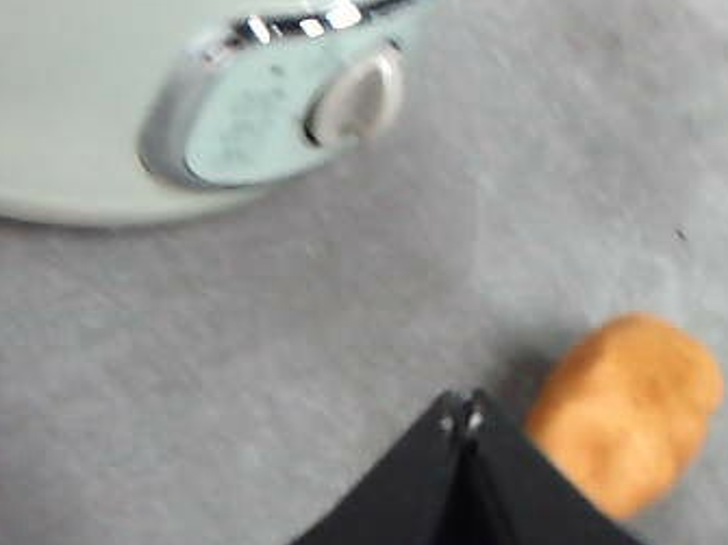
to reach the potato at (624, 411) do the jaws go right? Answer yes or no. Yes
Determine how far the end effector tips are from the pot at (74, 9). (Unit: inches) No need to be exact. The gap is 7 inches.
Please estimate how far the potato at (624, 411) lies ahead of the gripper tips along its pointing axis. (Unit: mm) About 188 millimetres along the axis.
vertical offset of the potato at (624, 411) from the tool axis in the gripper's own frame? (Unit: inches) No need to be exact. Move the gripper 4 inches down.
